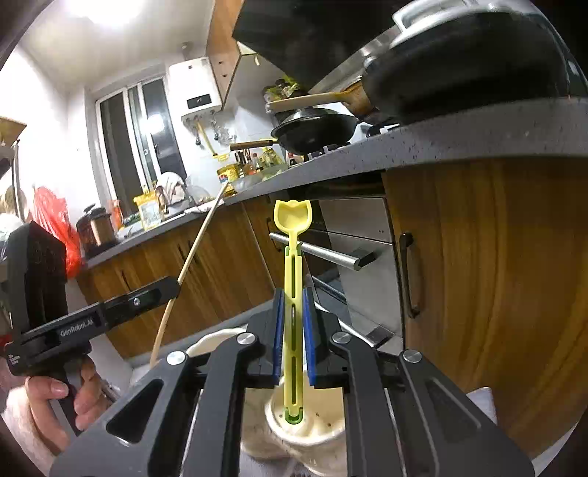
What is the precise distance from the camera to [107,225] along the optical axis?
3.625 ft

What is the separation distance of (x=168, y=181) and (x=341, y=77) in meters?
1.275

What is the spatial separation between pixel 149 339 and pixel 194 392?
149.8 centimetres

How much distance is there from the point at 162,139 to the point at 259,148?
3.140 feet

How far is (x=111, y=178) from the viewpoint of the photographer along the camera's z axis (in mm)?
1458

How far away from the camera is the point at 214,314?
129.5 centimetres

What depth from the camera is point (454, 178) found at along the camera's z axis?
0.636 feet

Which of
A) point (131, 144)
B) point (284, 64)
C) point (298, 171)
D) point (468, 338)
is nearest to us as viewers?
point (468, 338)

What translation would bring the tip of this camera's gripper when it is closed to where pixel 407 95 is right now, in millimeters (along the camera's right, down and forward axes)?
(111, -176, 34)

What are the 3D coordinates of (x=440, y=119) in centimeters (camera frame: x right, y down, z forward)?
(14.0, -11.5, 15.6)

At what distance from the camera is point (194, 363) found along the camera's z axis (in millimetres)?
67

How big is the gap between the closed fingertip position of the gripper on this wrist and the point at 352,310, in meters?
0.490

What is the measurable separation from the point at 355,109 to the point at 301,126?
33.3 centimetres

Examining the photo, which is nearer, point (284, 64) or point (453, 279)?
point (453, 279)

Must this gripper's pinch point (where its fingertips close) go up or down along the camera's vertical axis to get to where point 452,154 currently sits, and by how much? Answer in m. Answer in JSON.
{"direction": "up", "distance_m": 0.119}

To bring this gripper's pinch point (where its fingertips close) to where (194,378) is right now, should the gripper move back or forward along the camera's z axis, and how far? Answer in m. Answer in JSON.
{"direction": "back", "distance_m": 0.067}

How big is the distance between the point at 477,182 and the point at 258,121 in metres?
1.671

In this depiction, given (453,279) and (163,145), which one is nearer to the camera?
(453,279)

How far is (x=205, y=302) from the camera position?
4.139 feet

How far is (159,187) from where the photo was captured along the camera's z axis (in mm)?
1346

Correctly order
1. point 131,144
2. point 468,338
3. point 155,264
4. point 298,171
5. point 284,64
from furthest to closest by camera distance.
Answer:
point 131,144 → point 155,264 → point 284,64 → point 298,171 → point 468,338

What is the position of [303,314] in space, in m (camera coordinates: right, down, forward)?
(0.006, 0.036, 0.106)

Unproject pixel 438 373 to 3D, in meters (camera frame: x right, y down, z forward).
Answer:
(0.049, 0.044, 0.054)

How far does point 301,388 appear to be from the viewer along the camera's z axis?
10.1cm

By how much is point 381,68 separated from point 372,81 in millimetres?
26

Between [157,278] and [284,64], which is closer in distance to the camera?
[284,64]

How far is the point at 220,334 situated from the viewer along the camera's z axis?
8.04 inches
